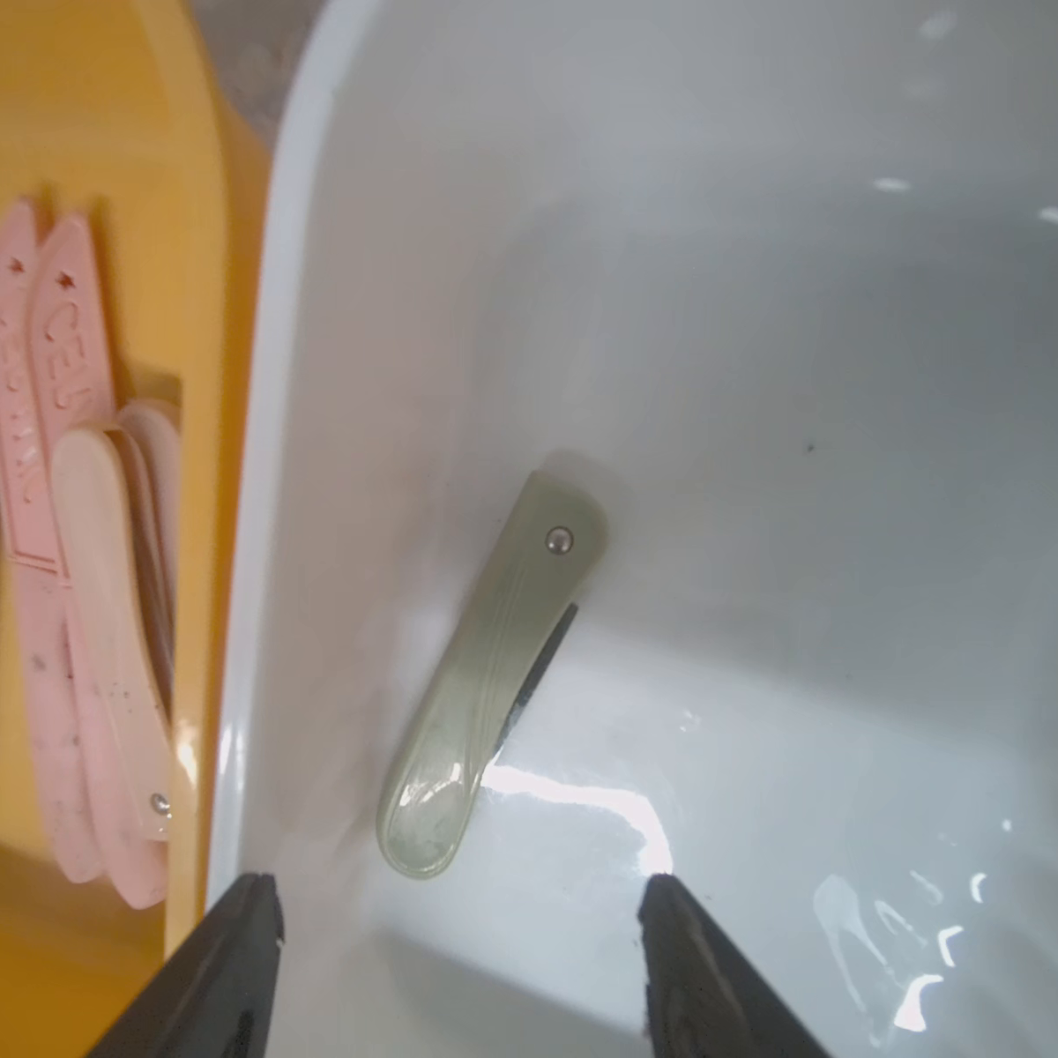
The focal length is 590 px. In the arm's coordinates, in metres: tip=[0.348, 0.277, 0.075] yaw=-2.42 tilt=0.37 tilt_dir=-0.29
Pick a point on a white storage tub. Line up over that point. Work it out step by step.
White storage tub: at (880, 280)
Spot straight below the gripper: (501, 744)
Offset right in the image ≈ 0.074 m
Offset up in the image ≈ 0.099 m
Image right, in the arm's axes = (cos(yaw), sin(yaw)) = (cos(-2.42), sin(-2.42)) = (-0.751, -0.661)
Image up, in the arm's axes = (-sin(yaw), cos(yaw)) = (0.661, -0.751)
Move = offset right × image right + offset up × image up = 0.074 × (-0.751, -0.661) + 0.099 × (0.661, -0.751) = (0.010, -0.123) m
Target = tip + move = (0.348, 0.277) + (0.010, -0.123) = (0.358, 0.154) m
Length of the move = √(0.010² + (-0.123)²) = 0.123 m
Lined up to begin with (within 0.02 m)? 0.123 ≥ 0.02, so no
